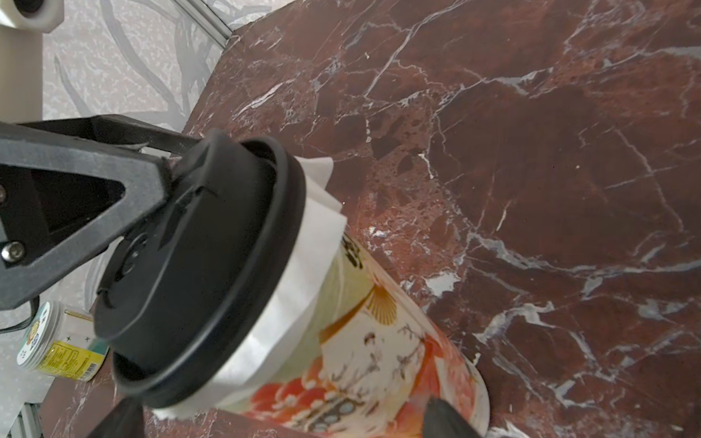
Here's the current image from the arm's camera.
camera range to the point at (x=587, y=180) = 10in
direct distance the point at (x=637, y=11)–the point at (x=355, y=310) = 11in
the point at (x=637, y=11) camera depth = 11in
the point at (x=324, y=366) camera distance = 5in
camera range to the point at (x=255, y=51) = 24in
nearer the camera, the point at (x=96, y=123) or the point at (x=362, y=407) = the point at (x=362, y=407)
